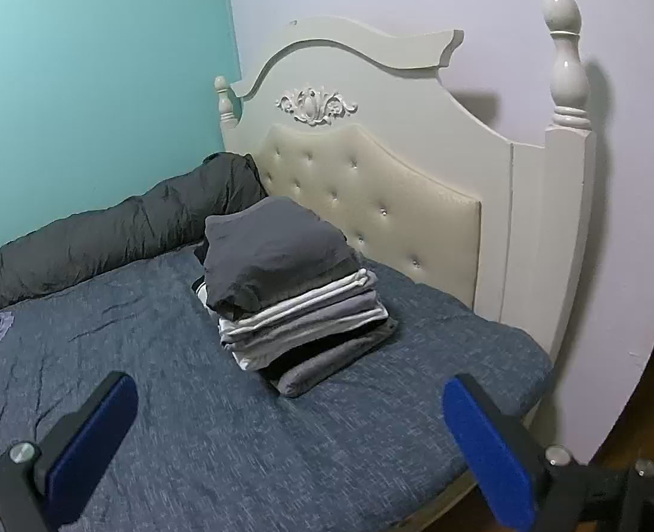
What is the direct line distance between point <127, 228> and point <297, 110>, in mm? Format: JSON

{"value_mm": 699}

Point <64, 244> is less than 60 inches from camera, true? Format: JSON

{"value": true}

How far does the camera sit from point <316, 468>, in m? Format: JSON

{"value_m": 0.432}

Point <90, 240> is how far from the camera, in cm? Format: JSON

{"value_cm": 108.7}

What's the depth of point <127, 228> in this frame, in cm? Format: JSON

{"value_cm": 113.7}

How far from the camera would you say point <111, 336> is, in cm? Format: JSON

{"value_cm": 78.8}

